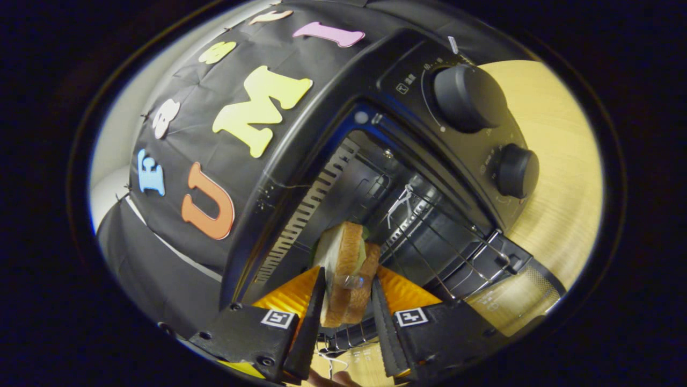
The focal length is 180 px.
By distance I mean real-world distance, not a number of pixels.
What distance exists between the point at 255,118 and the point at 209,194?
36.1 cm

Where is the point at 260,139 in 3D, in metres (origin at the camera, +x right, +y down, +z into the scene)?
(-0.274, -0.219, 0.472)

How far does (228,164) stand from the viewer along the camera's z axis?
0.487m

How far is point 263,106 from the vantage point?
0.444m

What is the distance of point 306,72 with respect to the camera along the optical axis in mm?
411

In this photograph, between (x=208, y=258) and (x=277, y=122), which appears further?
(x=208, y=258)

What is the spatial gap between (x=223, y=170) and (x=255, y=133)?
190 millimetres

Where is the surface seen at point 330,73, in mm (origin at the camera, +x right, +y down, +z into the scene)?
(-56, -462, 413)

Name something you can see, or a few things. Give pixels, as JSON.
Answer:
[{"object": "open toaster oven", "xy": [375, 177]}, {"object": "sandwich", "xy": [346, 271]}]

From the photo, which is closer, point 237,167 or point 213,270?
point 237,167

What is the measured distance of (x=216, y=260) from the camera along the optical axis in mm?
580

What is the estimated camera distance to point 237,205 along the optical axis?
524mm

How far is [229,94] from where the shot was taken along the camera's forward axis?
0.422 meters

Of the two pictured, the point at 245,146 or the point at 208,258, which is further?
the point at 208,258

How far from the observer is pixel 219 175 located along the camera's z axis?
494 millimetres

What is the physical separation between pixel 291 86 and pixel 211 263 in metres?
0.899

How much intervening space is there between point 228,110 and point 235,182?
1.019 feet

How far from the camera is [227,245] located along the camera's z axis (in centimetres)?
56.4
